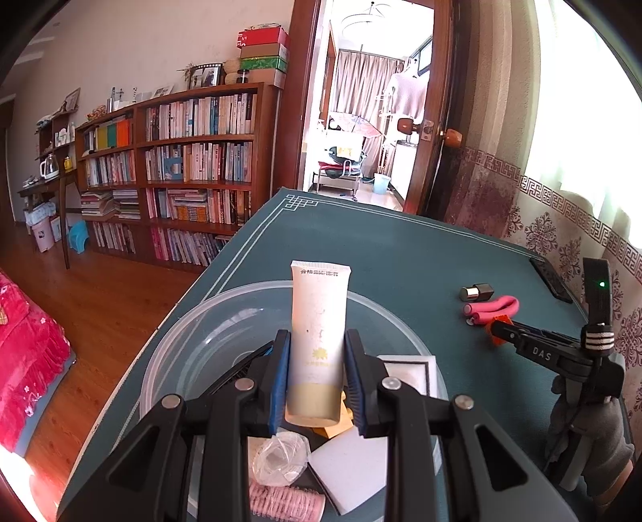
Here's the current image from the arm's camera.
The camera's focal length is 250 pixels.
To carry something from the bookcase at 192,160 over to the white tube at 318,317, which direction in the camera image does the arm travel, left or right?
Right.
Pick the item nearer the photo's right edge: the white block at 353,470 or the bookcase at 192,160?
The white block.
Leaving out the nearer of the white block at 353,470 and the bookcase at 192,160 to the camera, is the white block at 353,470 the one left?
No.
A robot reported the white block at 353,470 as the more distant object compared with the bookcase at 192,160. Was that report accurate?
No.
